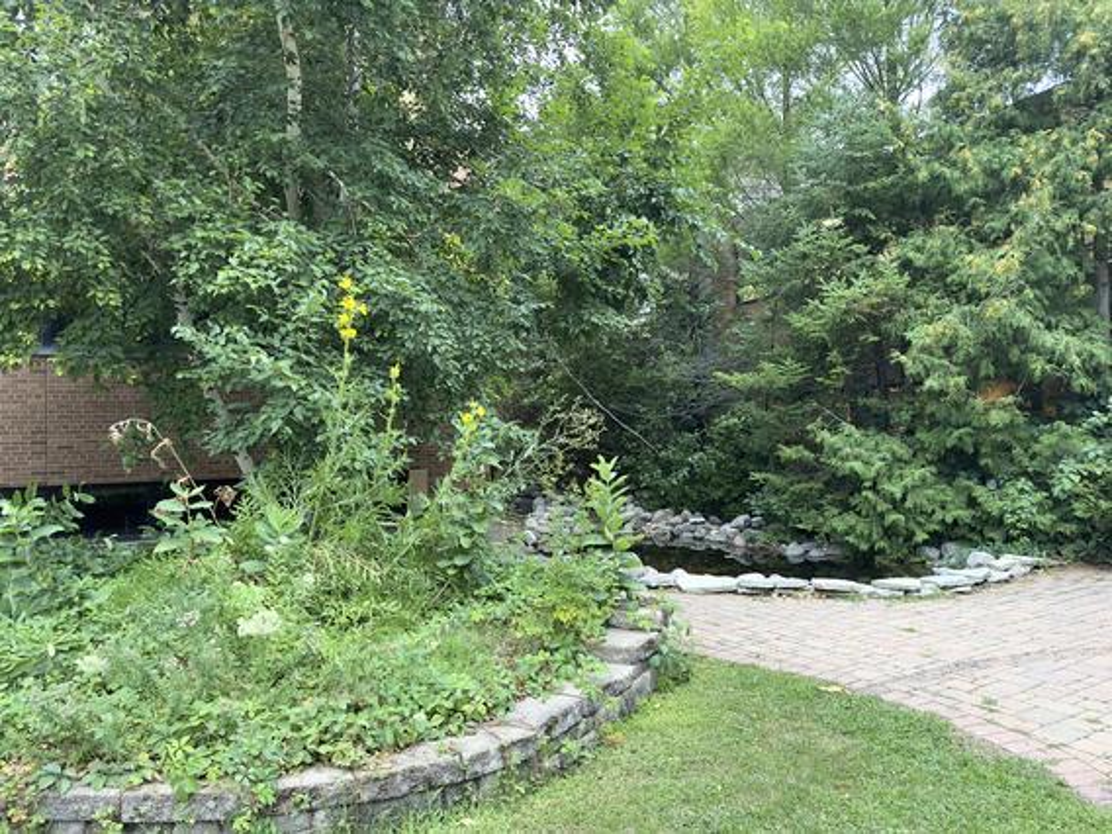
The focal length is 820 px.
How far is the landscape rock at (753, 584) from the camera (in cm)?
702.3
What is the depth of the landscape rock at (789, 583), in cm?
698.0
